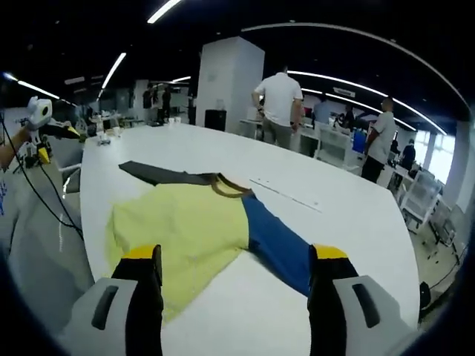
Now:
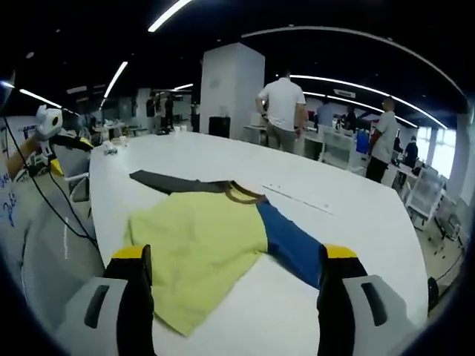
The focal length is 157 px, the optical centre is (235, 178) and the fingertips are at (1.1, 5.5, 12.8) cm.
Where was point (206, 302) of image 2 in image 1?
[181, 295]
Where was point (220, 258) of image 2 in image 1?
[198, 252]
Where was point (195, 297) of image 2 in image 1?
[170, 290]
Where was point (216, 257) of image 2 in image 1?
[194, 251]
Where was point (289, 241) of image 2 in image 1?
[273, 238]
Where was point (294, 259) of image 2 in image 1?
[275, 258]
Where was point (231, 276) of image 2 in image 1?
[209, 271]
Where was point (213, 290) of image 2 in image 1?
[189, 284]
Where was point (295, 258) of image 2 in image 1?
[277, 257]
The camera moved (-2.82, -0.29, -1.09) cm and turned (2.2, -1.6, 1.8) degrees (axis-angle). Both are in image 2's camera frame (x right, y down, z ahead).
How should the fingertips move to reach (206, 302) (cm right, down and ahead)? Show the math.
In image 1: (181, 295)
Lens distortion: too large to triangulate
Estimated depth ~ 19.0 cm
Right of the camera ~ -4.5 cm
Down from the camera ~ 19.7 cm
From the fingertips = (right, down, depth) - fingertips = (-4.5, 19.7, 19.0) - (1.1, 5.5, 12.8) = (-5.6, 14.2, 6.2) cm
Between the fingers? no
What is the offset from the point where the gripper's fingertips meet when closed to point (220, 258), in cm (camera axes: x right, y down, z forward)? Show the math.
In image 1: (198, 252)
Lens distortion: too large to triangulate
Estimated depth ~ 28.4 cm
Right of the camera ~ -2.8 cm
Down from the camera ~ 16.0 cm
From the fingertips = (right, down, depth) - fingertips = (-2.8, 16.0, 28.4) - (1.1, 5.5, 12.8) = (-3.9, 10.5, 15.6) cm
Between the fingers? no
